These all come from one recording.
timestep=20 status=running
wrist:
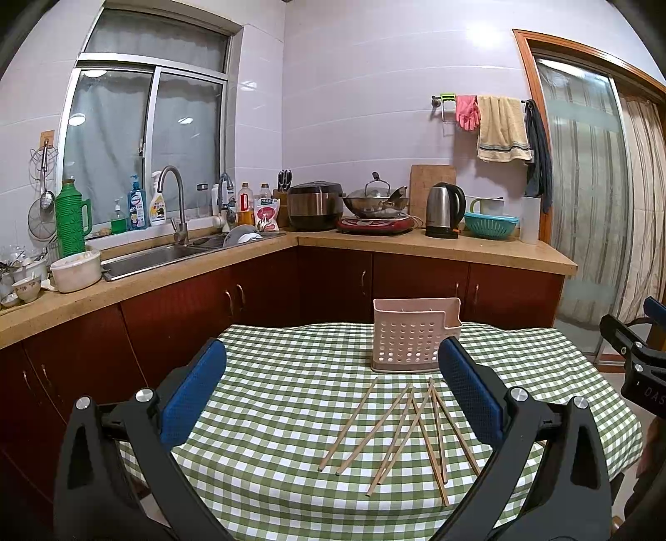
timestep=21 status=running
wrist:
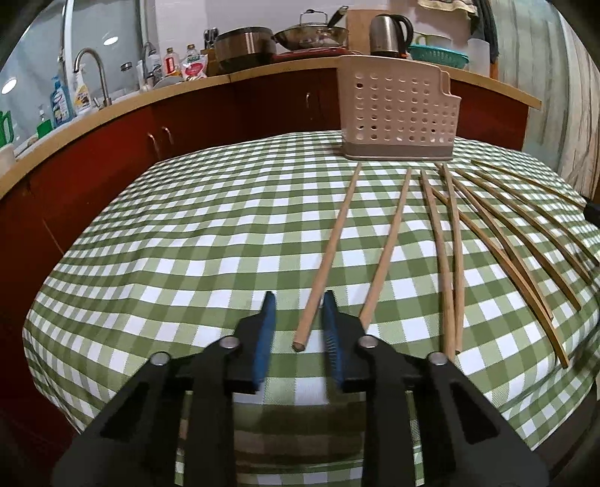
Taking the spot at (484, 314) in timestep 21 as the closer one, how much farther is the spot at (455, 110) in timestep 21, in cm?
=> about 13.7cm
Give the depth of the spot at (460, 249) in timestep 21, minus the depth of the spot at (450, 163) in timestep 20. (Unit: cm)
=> -107.3cm
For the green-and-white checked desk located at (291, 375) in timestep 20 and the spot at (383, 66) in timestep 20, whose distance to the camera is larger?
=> the spot at (383, 66) in timestep 20
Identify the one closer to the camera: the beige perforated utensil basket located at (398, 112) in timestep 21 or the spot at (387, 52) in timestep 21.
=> the beige perforated utensil basket located at (398, 112) in timestep 21
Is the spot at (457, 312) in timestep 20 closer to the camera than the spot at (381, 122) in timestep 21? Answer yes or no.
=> no
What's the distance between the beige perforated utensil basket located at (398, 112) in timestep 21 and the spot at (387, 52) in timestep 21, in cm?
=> about 67.7cm
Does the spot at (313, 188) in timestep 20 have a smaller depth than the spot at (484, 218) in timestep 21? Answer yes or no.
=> no
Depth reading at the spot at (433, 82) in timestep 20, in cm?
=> about 111.0cm
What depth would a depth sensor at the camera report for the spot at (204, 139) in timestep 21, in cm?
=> about 70.7cm
